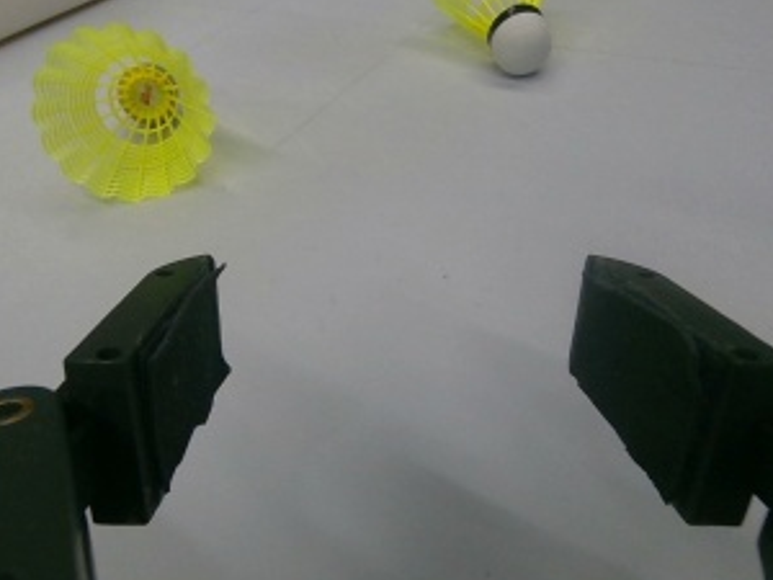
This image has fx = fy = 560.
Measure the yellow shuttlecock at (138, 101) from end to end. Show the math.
Real size ≈ 6.2 cm
Endpoints: (56, 159), (189, 66)
Size in pixels = √((189 - 56)² + (159 - 66)²) = 162 px
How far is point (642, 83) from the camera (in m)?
0.24
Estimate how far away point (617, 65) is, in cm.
25.9
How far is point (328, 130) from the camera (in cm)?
24.5
